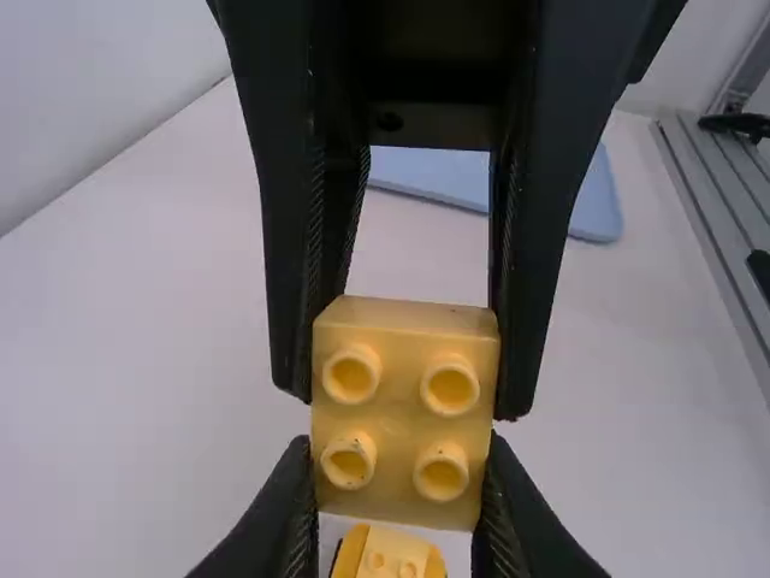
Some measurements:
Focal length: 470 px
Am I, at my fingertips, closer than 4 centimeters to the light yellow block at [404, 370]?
Yes
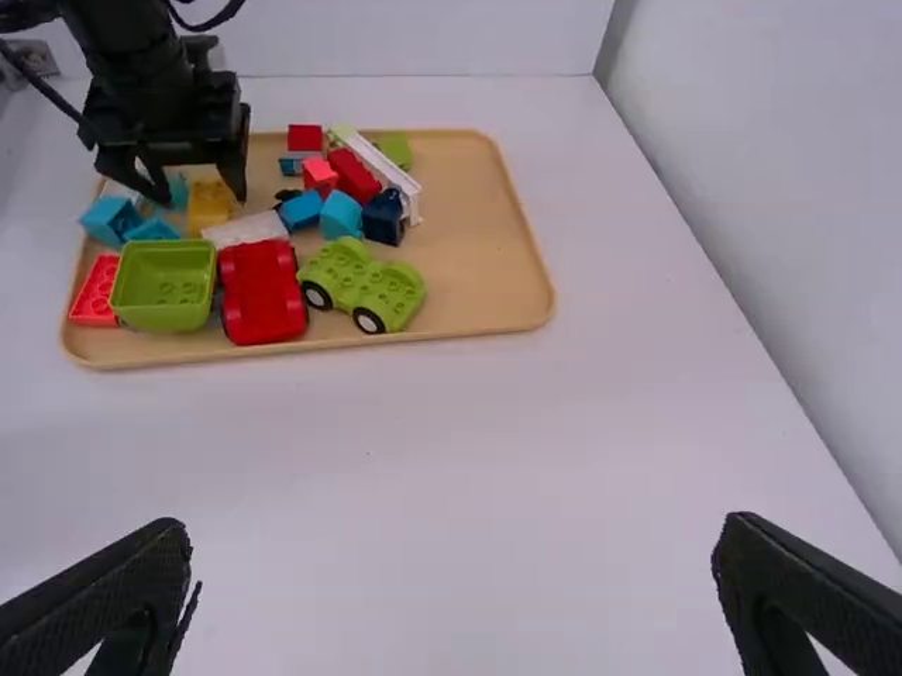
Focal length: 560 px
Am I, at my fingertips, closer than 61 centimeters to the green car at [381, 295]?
Yes
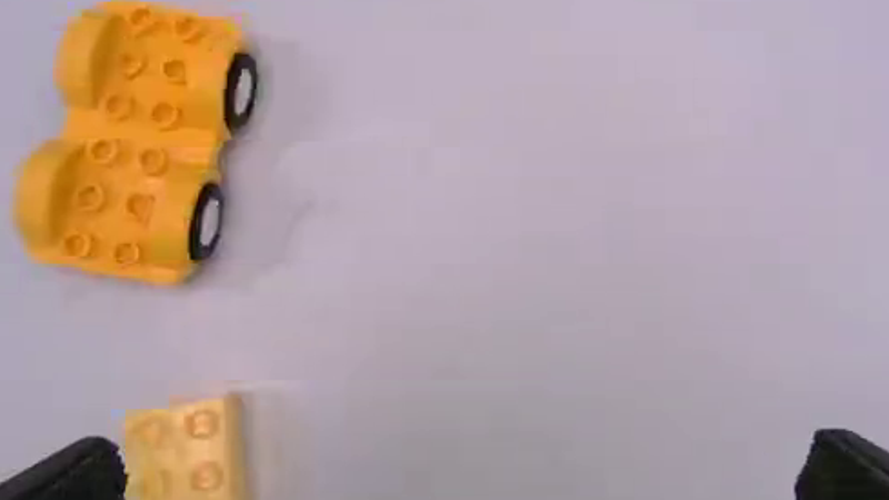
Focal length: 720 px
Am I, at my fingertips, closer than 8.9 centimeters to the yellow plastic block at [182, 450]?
No
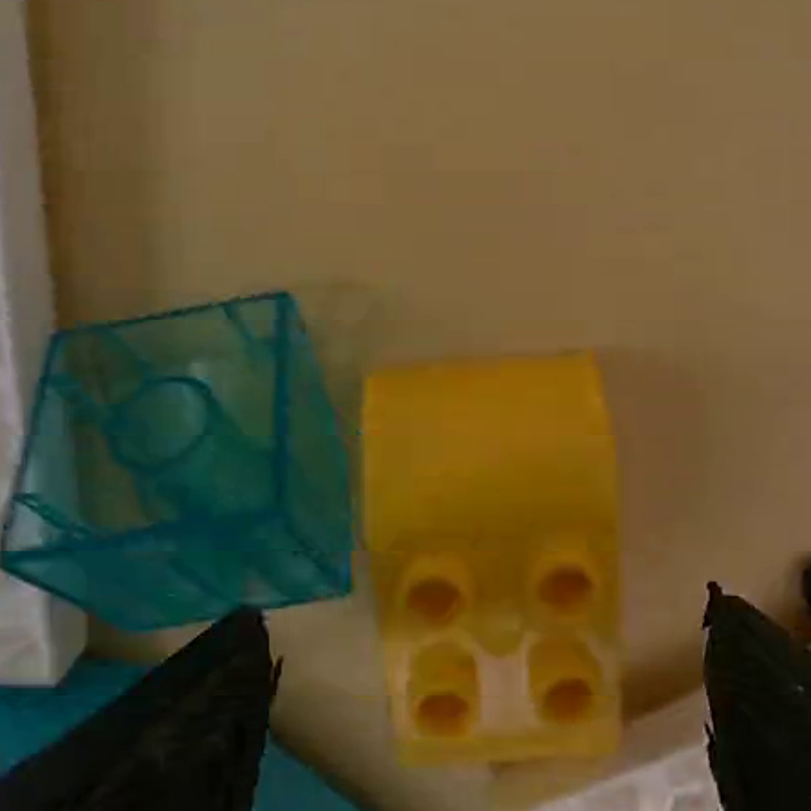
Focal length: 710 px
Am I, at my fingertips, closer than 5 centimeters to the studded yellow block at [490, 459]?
Yes
